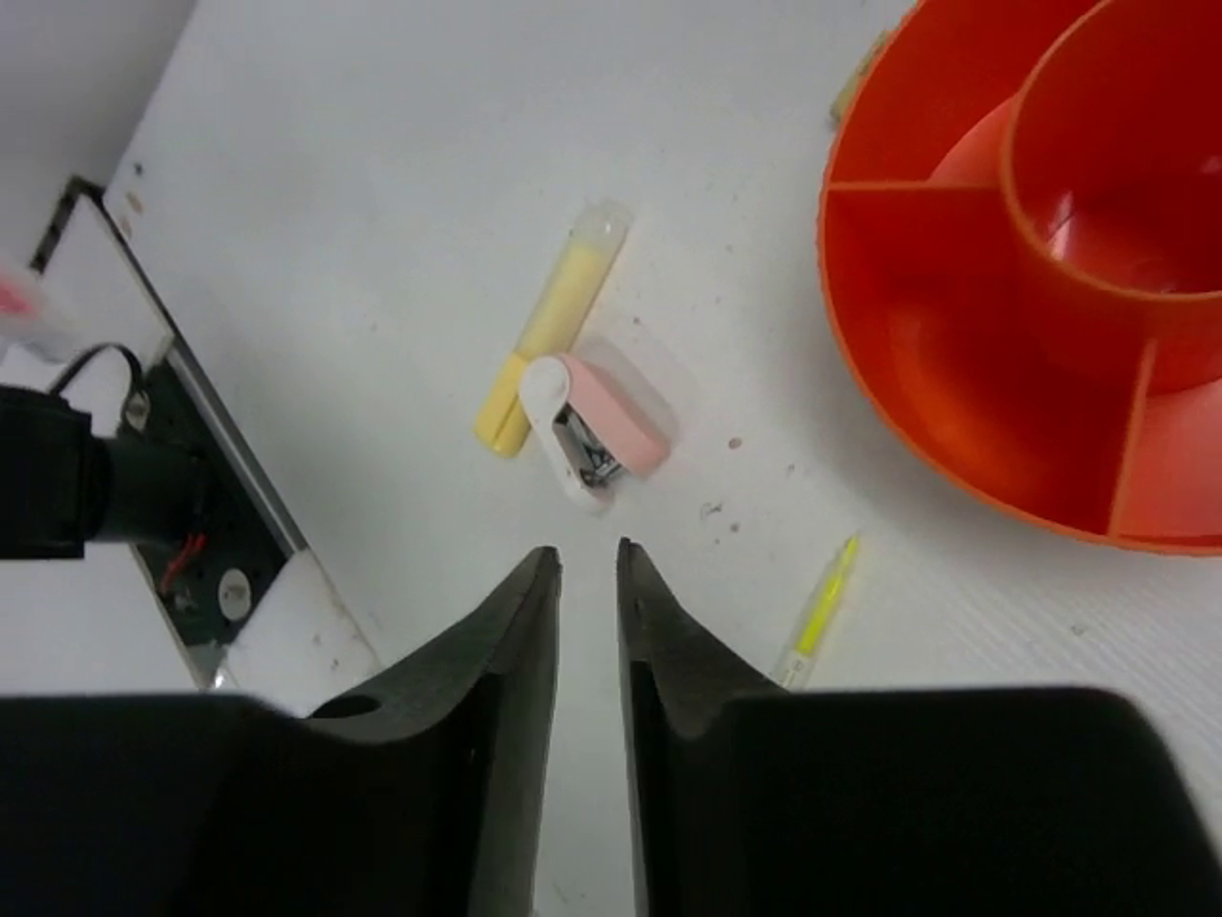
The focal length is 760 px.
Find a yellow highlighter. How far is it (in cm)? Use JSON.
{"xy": [600, 230], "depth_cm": 32.0}
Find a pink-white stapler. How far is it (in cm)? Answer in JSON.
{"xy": [596, 434], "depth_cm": 29.8}
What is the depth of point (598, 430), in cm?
29.7
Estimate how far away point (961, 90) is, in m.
0.195
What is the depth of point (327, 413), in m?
0.416
